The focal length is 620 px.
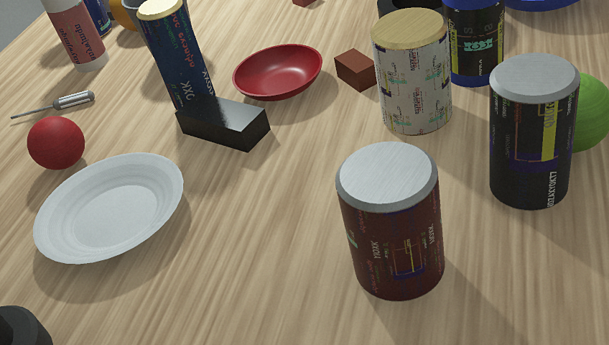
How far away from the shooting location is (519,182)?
50.9 centimetres

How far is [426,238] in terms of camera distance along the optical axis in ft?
1.466

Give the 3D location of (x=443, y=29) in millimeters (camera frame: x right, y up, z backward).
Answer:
(129, 132, -572)

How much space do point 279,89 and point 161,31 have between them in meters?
0.155

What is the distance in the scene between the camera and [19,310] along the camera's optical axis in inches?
20.34

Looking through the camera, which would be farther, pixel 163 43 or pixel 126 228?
pixel 163 43

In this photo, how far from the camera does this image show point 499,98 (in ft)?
1.543

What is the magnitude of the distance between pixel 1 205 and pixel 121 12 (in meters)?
0.350

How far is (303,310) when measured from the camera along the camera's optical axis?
1.645ft

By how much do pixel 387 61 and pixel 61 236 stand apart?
36.4cm

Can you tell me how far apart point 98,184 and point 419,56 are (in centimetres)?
36.3

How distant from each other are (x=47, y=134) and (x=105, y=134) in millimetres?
89

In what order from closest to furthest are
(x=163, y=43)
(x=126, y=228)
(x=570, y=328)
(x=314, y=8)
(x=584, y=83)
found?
(x=570, y=328) → (x=584, y=83) → (x=126, y=228) → (x=163, y=43) → (x=314, y=8)

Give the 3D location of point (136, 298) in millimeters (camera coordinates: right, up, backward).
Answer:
(-150, -112, -547)

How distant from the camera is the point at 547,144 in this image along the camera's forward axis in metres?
0.477

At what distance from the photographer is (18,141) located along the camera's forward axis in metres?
0.782

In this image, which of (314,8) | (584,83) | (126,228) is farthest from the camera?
(314,8)

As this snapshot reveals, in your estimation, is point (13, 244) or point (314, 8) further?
point (314, 8)

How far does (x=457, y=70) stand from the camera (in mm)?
672

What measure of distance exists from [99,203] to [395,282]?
0.343m

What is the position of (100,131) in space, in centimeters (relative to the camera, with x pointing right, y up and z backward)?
(-25.2, 5.0, -76.1)

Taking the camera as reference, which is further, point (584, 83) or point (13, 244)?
point (13, 244)

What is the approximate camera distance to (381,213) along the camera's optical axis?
42.0cm
